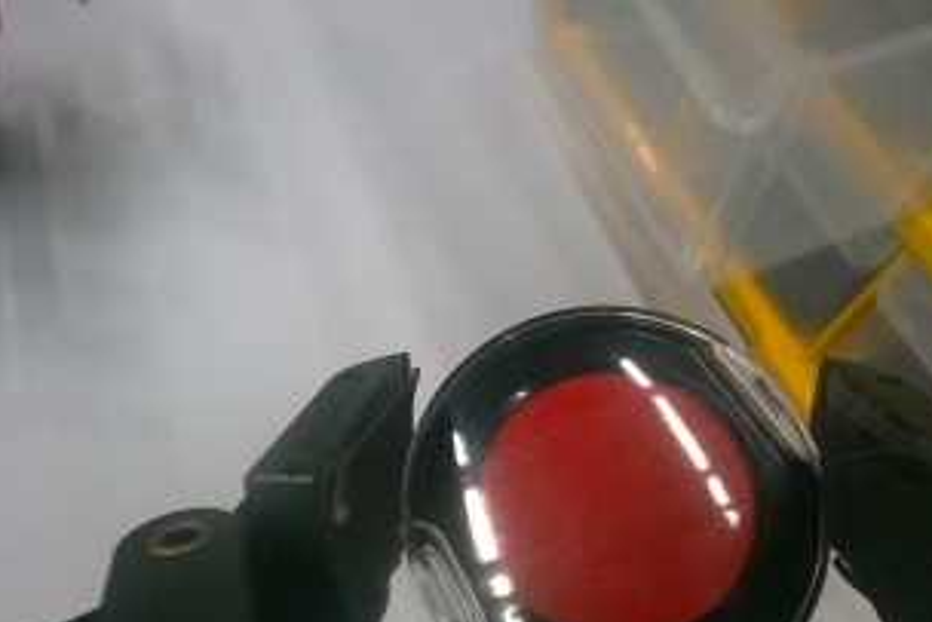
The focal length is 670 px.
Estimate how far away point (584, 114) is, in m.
0.38
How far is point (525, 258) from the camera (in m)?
0.33
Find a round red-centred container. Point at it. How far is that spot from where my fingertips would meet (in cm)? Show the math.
Where the fingertips would meet: at (597, 406), depth ≈ 11.2 cm
Round red-centred container: at (614, 540), depth ≈ 7.7 cm
Forward = object depth - fingertip depth = 7.7 - 11.2 = -3.5 cm
Right of the fingertips ≈ -0.1 cm
Down from the fingertips ≈ 1.4 cm
Distance = √(forward² + right² + down²) = √((-3.5)² + (-0.1)² + 1.4²) = 3.8 cm
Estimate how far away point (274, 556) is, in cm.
6.7
